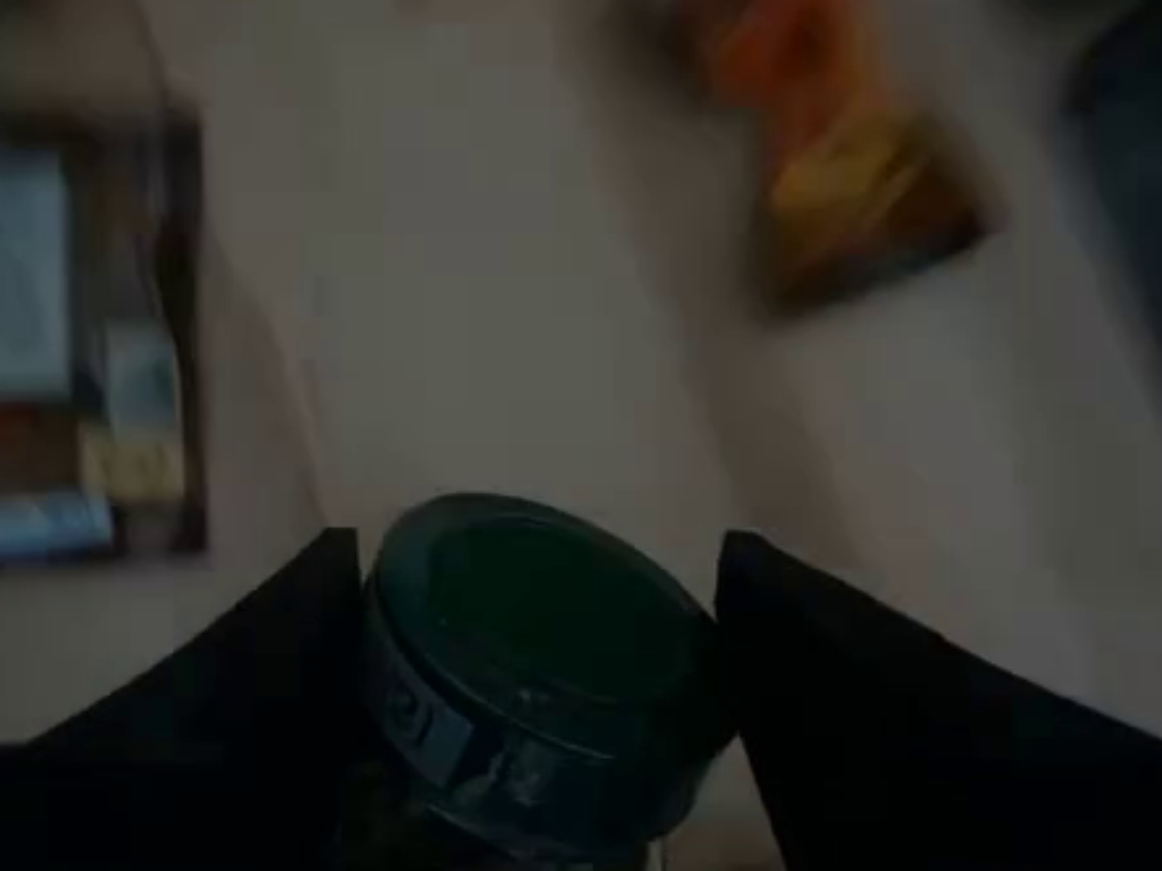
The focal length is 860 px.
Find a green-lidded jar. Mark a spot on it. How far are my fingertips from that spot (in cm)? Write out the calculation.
Where the fingertips would meet: pixel (556, 564), depth ≈ 10.9 cm
Green-lidded jar: pixel (546, 699), depth ≈ 8.4 cm
Forward = object depth - fingertip depth = 8.4 - 10.9 = -2.5 cm
Right of the fingertips ≈ -0.3 cm
Down from the fingertips ≈ 0.9 cm
Distance = √(forward² + right² + down²) = √((-2.5)² + (-0.3)² + 0.9²) = 2.7 cm
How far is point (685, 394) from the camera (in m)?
0.247
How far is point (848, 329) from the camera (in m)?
0.256
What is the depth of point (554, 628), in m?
0.092
